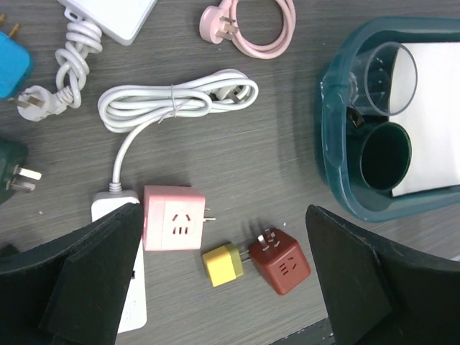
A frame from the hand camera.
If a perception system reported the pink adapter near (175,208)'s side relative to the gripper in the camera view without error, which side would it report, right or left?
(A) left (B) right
A
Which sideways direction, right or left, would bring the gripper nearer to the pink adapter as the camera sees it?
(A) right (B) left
B
